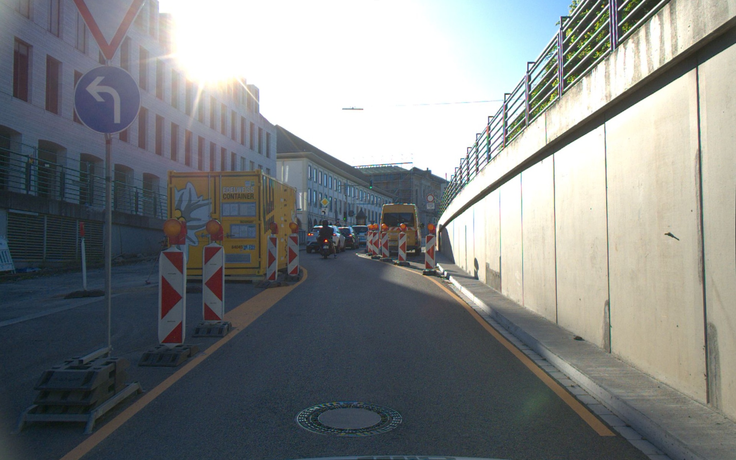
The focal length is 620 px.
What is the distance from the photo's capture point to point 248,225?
16.0 m

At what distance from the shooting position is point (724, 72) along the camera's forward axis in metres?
4.68

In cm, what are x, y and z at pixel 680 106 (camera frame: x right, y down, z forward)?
(266, -99, 538)

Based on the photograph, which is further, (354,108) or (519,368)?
(354,108)

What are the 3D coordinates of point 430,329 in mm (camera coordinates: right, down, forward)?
(849, 1477, 9335)

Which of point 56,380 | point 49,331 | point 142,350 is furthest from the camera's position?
point 49,331

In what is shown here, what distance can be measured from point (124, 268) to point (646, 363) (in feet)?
66.5

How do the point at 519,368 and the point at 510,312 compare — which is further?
the point at 510,312

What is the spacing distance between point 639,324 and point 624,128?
196cm

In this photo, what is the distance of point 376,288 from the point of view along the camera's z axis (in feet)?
49.8

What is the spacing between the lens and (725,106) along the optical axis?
15.3 ft

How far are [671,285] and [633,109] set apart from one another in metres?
1.78

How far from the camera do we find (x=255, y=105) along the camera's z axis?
208 feet

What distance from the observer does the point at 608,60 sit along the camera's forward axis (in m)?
6.68

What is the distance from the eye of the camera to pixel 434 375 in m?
6.46

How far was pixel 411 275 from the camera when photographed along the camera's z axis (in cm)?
1915

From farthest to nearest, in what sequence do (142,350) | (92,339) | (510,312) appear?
(510,312) → (92,339) → (142,350)

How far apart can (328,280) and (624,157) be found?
11478mm

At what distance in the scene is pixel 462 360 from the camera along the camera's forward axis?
7144mm

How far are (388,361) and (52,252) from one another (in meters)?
17.5

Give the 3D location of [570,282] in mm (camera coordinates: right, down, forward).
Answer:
(2666, 725, 8388)

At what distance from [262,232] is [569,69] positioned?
9441 millimetres

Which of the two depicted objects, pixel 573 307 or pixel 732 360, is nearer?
pixel 732 360
